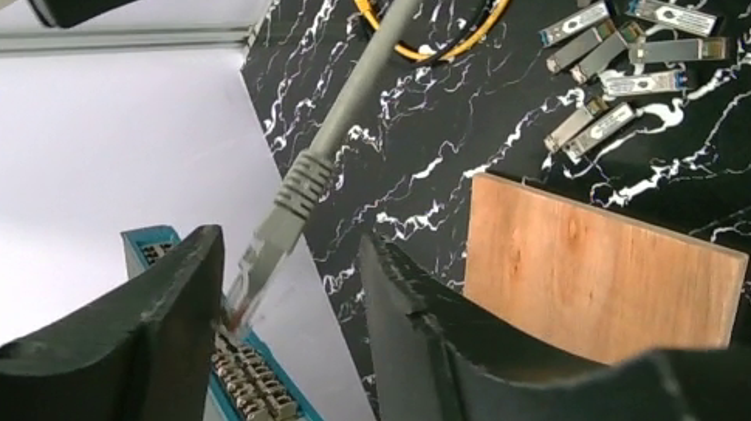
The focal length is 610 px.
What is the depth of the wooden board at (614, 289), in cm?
48.8
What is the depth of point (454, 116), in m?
0.579
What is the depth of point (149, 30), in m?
0.908
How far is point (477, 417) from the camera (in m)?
0.059
